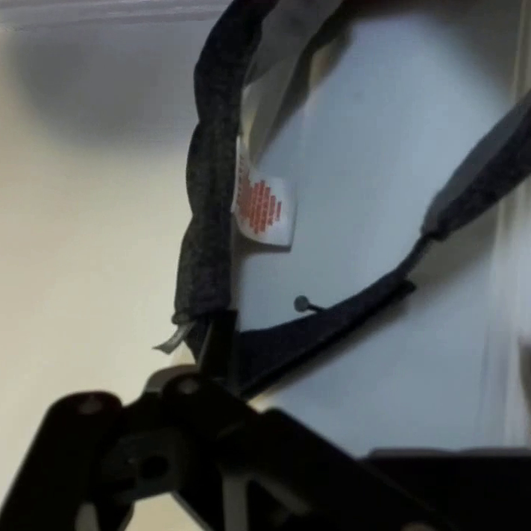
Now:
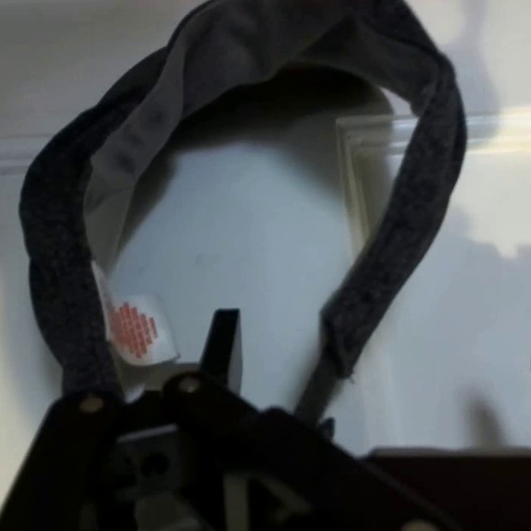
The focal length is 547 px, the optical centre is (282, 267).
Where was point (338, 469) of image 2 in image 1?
on the gripper
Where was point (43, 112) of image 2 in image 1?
out of view
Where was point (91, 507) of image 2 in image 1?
on the gripper
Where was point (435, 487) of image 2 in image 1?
on the gripper
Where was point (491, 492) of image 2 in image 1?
on the gripper
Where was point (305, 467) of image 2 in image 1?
on the gripper
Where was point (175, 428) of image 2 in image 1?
on the gripper
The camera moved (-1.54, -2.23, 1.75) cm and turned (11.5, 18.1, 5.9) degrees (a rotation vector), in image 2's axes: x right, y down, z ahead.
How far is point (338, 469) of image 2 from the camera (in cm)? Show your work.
Match in image 1: it moves with the camera, so can't triangulate
Estimated depth ≈ 8.3 cm
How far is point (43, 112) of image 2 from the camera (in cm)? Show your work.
Match in image 1: out of view, so can't triangulate
Estimated depth ≈ 32.5 cm
